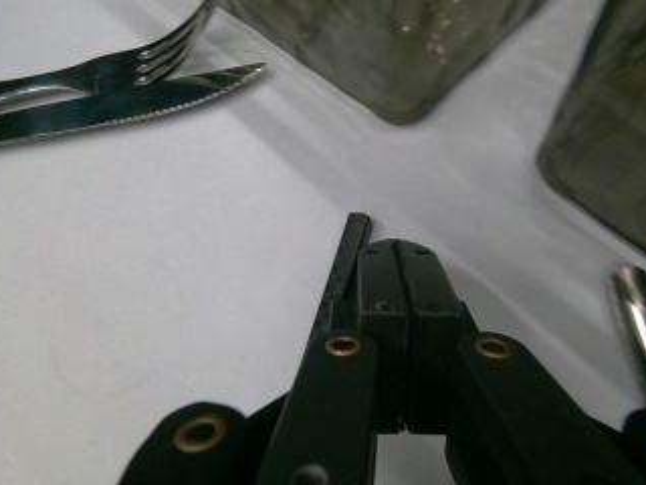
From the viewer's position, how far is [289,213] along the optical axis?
5.01 inches

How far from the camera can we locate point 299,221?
12.5 centimetres

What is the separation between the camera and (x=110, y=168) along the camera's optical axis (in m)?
0.148

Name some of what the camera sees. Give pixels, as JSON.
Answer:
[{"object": "black chopstick", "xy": [350, 259]}]

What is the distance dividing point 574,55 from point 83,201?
6.35 inches

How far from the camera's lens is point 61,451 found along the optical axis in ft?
0.369

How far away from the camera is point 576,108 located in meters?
0.089

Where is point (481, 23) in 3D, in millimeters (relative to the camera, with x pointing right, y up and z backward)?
(44, 61, -118)

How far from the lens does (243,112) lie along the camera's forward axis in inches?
5.76

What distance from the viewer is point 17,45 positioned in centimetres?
18.5

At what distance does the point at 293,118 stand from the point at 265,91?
1.6cm

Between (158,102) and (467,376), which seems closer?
(467,376)

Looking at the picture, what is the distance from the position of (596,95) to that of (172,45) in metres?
0.136

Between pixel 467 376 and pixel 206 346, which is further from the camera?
pixel 206 346

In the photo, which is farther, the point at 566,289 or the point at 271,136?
the point at 271,136

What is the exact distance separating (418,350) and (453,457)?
1.8 cm

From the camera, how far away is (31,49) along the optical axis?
0.182m

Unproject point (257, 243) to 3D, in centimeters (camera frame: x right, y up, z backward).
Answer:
(-1.8, 0.0, -12.5)
